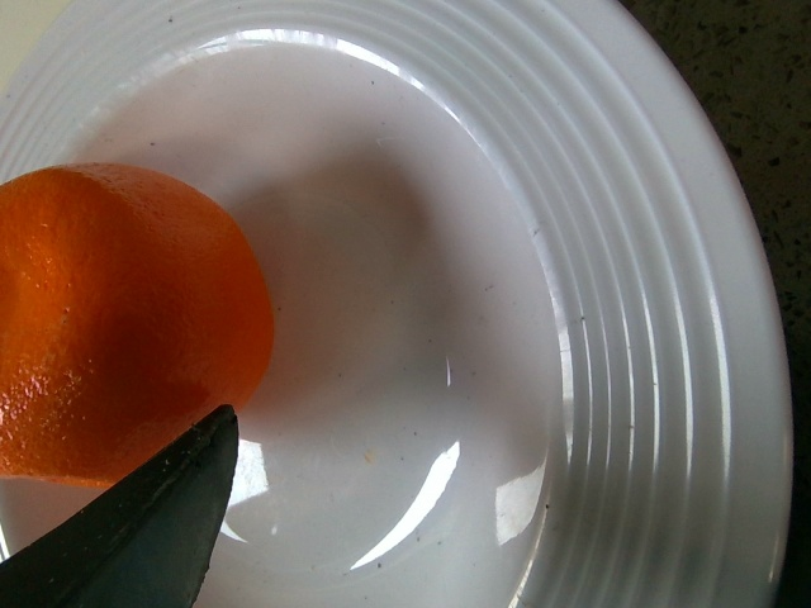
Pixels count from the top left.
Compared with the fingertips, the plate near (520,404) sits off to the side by 15 mm to the right.
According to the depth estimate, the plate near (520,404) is 100 mm from the camera.
